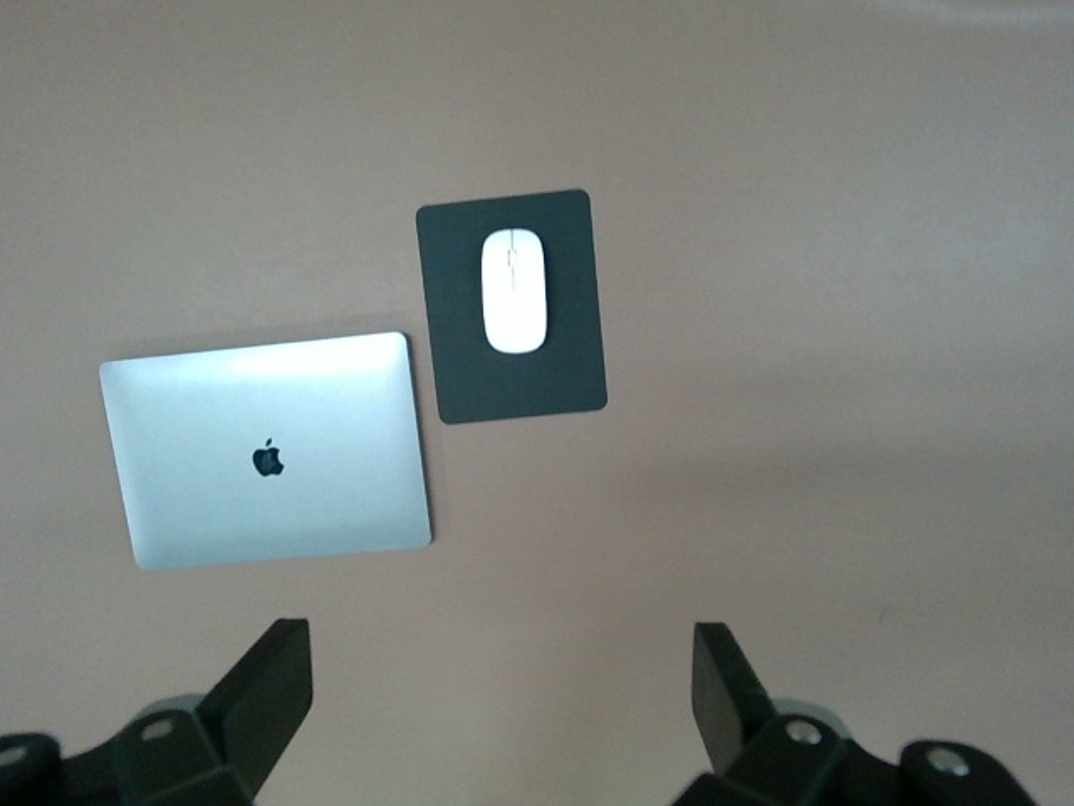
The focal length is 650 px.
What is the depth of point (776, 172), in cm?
60.2
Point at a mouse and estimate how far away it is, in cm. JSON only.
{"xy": [512, 252], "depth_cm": 59.8}
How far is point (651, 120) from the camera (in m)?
0.597
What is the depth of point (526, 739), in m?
0.680
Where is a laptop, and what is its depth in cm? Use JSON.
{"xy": [277, 452], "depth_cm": 63.3}
